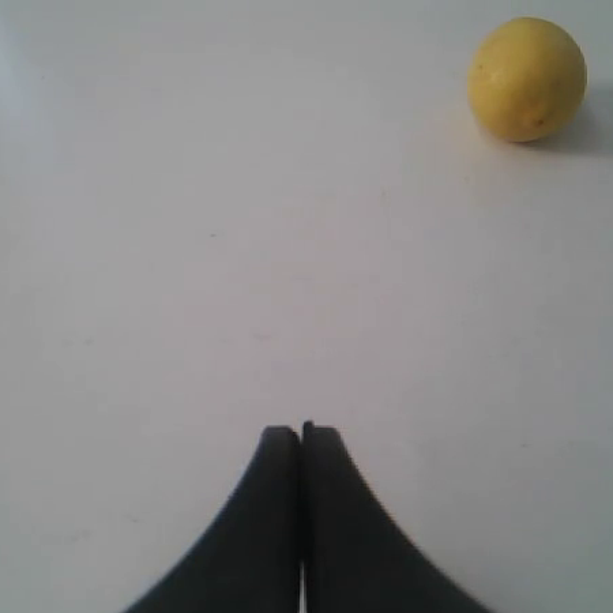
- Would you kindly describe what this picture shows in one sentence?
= A yellow fruit that looks like a lemon rests on a plain pale surface, with the dark tips of a gripper visible at the bottom.
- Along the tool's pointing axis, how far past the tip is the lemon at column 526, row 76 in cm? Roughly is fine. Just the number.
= 23
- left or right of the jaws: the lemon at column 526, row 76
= right
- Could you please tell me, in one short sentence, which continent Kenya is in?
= Kenya is in Africa.
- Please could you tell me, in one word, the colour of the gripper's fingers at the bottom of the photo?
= Black
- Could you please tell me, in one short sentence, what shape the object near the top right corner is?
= It is roundish, almost like a ball.
